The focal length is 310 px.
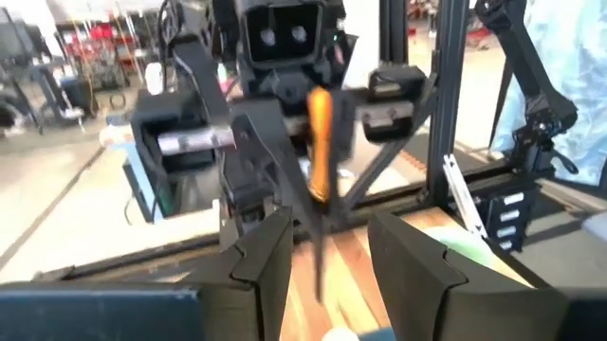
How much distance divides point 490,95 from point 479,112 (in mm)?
682

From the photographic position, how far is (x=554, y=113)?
0.570m

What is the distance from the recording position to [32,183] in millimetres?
3058

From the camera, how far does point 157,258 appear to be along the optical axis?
0.549 m

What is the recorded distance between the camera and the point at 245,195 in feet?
1.567

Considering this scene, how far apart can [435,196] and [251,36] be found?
517 millimetres

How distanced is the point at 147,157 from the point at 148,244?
0.483m

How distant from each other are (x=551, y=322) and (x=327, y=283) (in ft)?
1.501

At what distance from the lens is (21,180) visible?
10.344 feet

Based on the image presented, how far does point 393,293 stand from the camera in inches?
3.36

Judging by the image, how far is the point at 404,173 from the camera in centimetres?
72.4

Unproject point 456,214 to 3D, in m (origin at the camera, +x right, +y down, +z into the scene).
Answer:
(0.286, 0.079, 0.579)

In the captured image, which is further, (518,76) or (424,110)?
(518,76)

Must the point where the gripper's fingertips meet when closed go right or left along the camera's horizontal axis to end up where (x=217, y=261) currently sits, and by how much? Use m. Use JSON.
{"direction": "left", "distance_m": 0.029}

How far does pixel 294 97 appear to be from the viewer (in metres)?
0.196

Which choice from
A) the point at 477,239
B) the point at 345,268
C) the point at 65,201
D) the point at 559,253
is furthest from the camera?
the point at 65,201

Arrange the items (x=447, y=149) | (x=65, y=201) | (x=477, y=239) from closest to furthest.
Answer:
1. (x=477, y=239)
2. (x=447, y=149)
3. (x=65, y=201)

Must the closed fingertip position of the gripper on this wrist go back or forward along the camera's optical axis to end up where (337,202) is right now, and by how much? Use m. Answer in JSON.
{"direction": "forward", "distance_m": 0.042}

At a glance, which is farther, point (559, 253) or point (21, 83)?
point (21, 83)

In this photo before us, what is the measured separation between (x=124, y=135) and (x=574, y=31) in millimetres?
2395

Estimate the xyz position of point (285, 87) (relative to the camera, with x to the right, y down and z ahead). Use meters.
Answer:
(-0.013, -0.054, 0.192)

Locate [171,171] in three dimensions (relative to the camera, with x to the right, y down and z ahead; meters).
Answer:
(-0.090, -0.001, 0.205)

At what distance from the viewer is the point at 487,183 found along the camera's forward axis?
62.7cm

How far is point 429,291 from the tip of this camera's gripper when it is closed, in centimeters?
4.7

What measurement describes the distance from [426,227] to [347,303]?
0.220 metres

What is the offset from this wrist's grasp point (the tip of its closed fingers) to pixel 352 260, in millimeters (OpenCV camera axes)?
(67, 125, 398)
